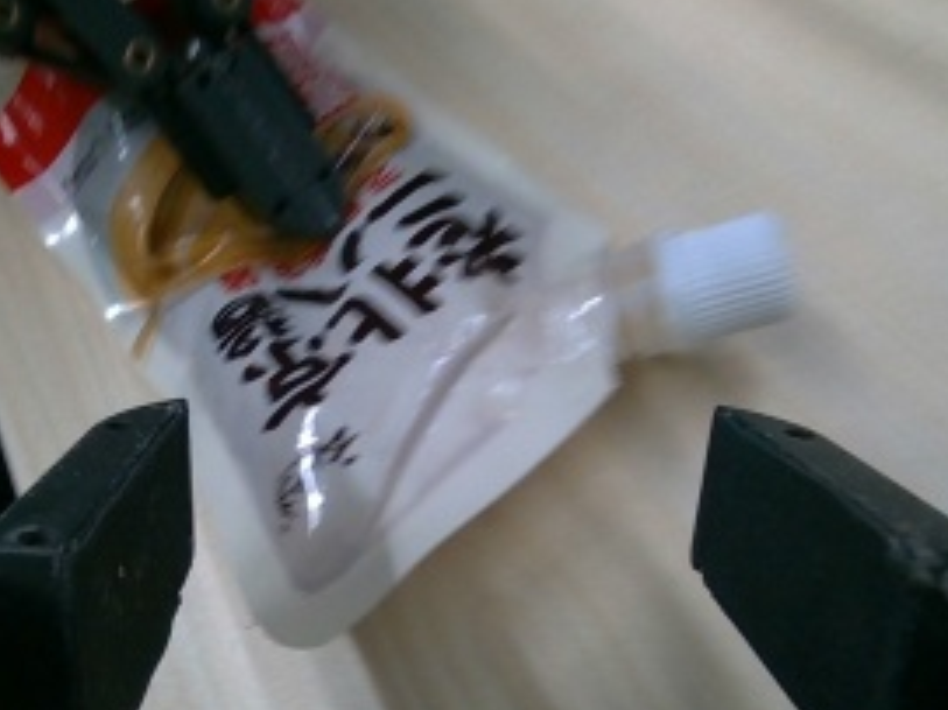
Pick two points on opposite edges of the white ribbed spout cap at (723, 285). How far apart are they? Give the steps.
Real size ≈ 1.8 cm
Edges: (708, 229), (735, 331)
Size in the image = sqrt((735 - 708)^2 + (331 - 229)^2) = 106 px
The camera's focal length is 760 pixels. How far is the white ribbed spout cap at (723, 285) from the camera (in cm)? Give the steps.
Distance = focal length * real size / size in the image = 760 * 1.8 / 106 = 12.9 cm
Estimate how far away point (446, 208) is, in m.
0.142
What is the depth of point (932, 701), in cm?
6.6
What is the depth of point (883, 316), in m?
0.129
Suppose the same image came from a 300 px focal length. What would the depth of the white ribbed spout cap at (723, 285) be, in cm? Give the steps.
Distance = focal length * real size / size in the image = 300 * 1.8 / 106 = 5.1 cm
